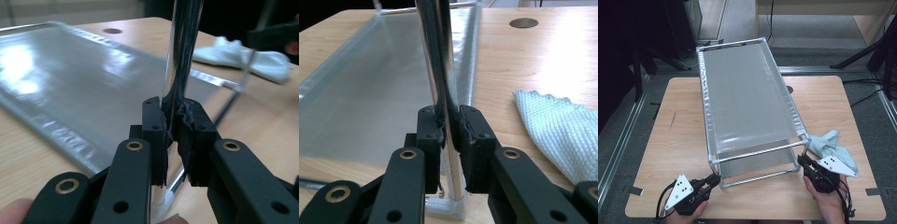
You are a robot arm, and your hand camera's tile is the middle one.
The surface at (469, 132) appears at a camera distance of 0.083 m.
Comparing the bottom shelf at (374, 102) and the woven cloth at (578, 135), the more distant object is the bottom shelf.
The distance from the camera to the surface at (338, 98) is 0.274 m.
The camera is separated from the surface at (350, 126) by 0.232 m.
The surface at (447, 23) lies at roughly 0.069 m from the camera.
In the depth comparison of the surface at (310, 196) and the surface at (563, 73), the closer one is the surface at (310, 196).
From the woven cloth at (578, 135) to the surface at (350, 126) it is 0.223 m.
